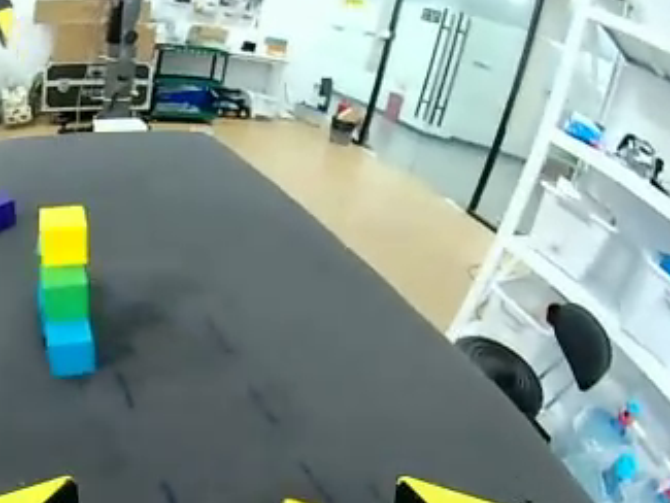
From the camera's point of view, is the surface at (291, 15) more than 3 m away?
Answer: yep
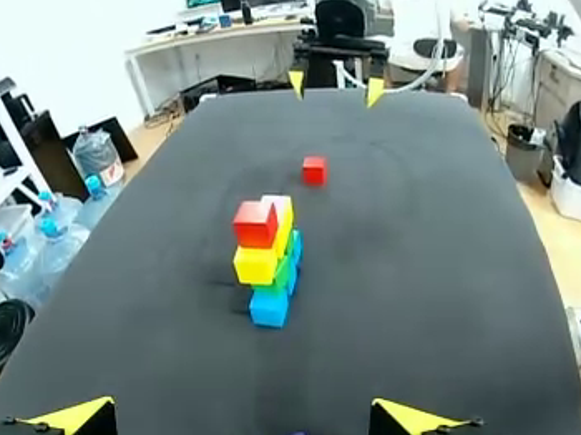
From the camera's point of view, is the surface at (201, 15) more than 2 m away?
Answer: yep
